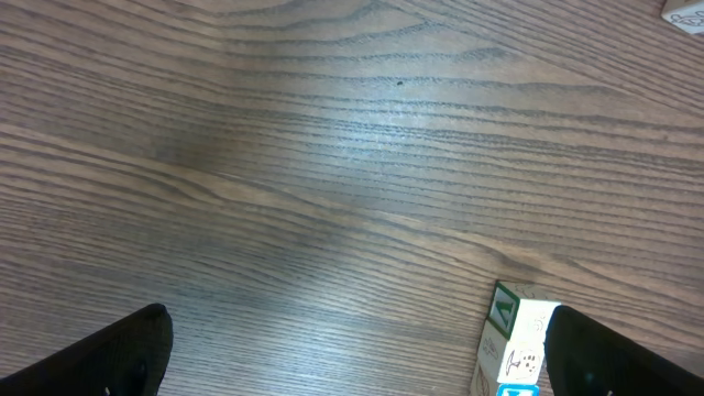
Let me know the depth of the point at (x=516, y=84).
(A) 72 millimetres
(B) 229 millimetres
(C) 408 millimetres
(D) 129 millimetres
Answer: B
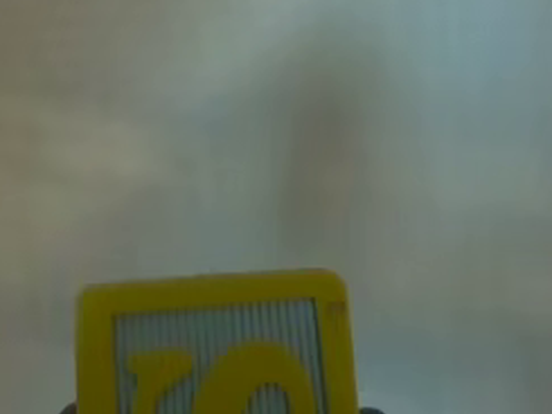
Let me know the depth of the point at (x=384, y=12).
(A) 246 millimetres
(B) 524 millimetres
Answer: A
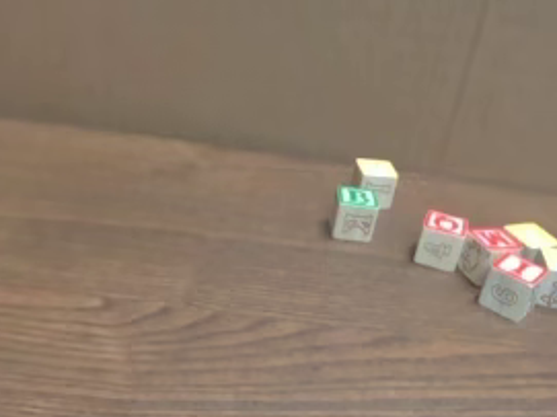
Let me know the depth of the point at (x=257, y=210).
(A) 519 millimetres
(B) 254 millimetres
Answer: A
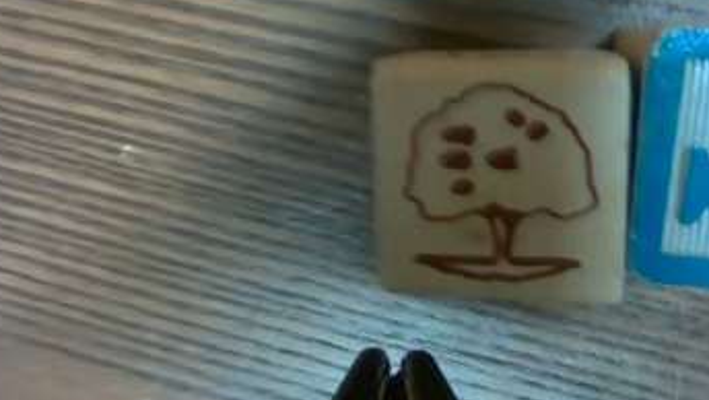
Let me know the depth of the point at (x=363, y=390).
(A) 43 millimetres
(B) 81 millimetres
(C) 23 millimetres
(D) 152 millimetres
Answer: B
